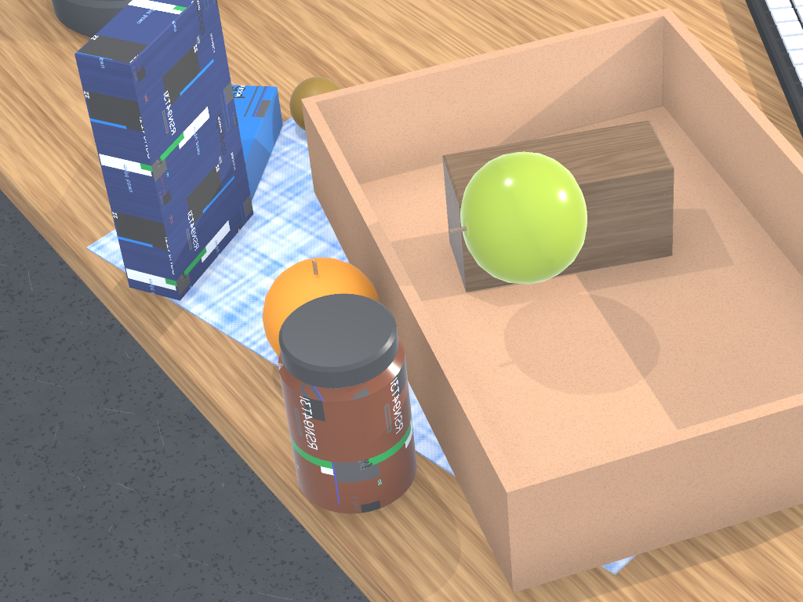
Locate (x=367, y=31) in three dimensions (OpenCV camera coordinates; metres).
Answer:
(-0.026, -0.206, 1.359)

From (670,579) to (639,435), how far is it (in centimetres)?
10.3

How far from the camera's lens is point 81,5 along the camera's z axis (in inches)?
53.69

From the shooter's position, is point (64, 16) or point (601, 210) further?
point (64, 16)

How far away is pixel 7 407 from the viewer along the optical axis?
2.238m

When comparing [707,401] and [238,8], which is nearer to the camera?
[707,401]

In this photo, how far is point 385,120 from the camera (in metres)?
1.178

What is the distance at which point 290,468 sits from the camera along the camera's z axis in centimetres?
100.7

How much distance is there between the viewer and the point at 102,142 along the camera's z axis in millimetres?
1065

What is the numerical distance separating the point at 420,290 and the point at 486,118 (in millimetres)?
156

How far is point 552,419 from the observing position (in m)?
1.013

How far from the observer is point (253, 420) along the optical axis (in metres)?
1.040

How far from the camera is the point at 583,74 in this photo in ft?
3.959

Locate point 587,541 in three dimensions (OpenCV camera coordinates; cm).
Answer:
(9.6, 12.4, 91.6)

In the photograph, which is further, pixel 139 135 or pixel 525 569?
pixel 139 135

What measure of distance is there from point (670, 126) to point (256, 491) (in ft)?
3.275

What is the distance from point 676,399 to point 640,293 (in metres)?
0.096

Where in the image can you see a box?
(166, 139)
